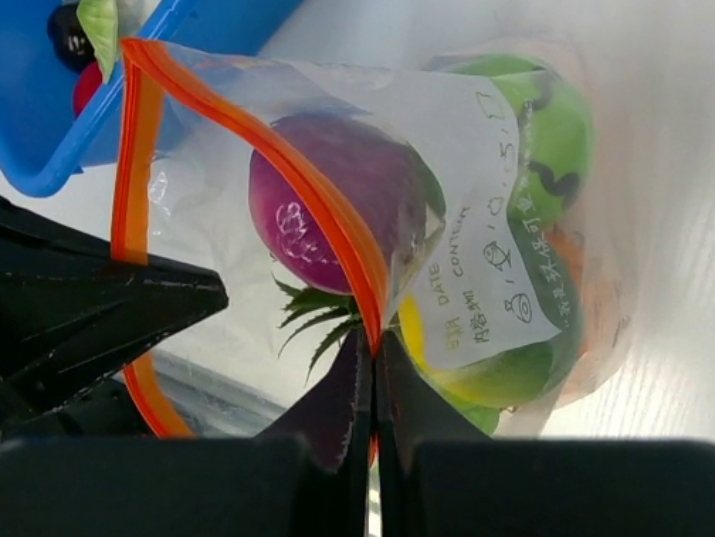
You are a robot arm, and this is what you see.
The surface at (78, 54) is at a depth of 0.476 meters.
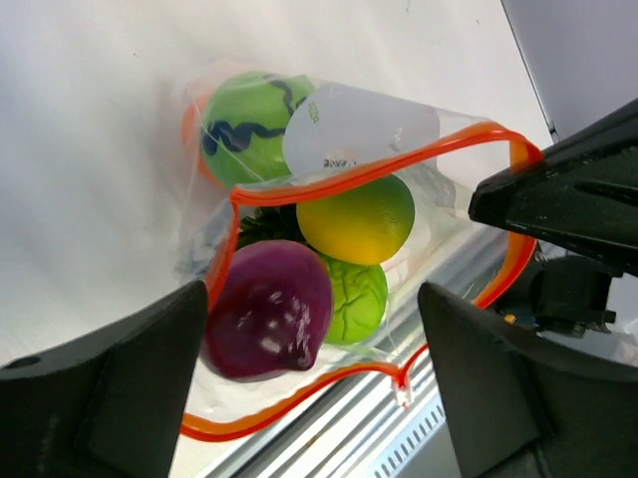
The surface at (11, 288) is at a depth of 0.294 meters.
